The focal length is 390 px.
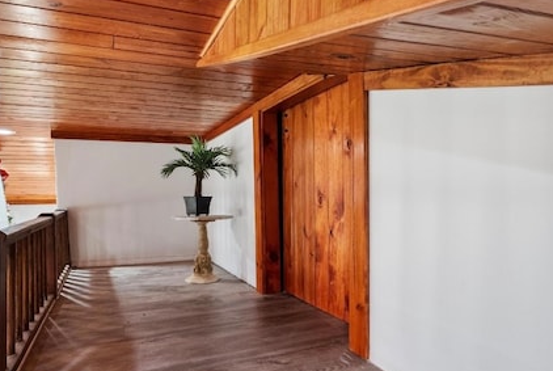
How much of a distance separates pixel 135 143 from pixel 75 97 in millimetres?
1872

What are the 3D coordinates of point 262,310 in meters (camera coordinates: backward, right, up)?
(-2.97, -0.10, -0.94)

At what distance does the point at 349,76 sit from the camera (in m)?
2.16

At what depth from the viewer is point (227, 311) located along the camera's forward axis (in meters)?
2.95

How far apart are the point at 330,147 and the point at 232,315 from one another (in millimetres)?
1404

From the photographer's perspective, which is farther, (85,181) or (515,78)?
(85,181)

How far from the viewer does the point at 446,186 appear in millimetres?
1605

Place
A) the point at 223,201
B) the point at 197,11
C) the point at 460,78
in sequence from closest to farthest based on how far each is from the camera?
the point at 460,78, the point at 197,11, the point at 223,201

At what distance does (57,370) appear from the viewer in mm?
2006

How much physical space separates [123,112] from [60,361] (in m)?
2.52

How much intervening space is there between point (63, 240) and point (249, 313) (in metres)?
2.73

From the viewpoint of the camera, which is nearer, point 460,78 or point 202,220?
point 460,78

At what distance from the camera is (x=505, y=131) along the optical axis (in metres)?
1.37

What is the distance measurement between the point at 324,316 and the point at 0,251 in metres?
1.99

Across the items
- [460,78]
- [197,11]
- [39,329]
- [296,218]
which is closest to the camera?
[460,78]

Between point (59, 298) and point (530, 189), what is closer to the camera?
point (530, 189)

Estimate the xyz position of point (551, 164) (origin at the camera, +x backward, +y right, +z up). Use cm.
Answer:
(-123, 86, 7)

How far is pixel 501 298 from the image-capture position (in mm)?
1384

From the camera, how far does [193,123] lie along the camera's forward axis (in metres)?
4.58

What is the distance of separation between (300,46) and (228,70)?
947mm

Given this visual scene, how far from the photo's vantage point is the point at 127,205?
5192 millimetres

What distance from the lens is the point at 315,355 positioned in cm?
215

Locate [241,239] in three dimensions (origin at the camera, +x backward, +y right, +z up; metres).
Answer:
(-4.01, -0.35, -0.55)
